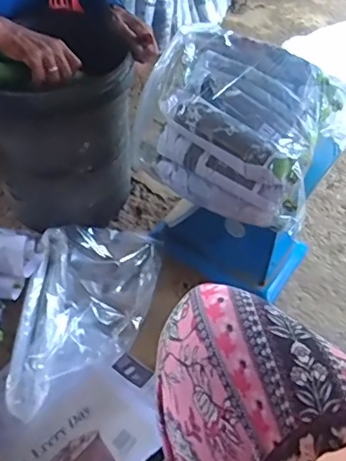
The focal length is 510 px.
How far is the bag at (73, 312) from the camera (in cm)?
89.8
